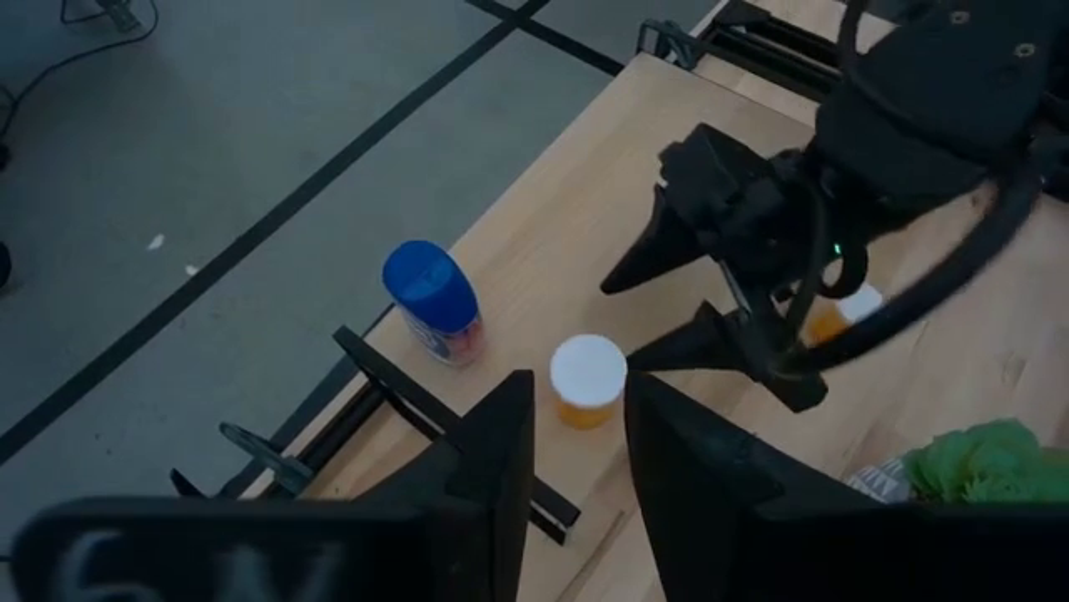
the bottle at column 425, row 281 est. width	1.8 inches
camera-to-bottle at column 425, row 281 distance	12.5 inches
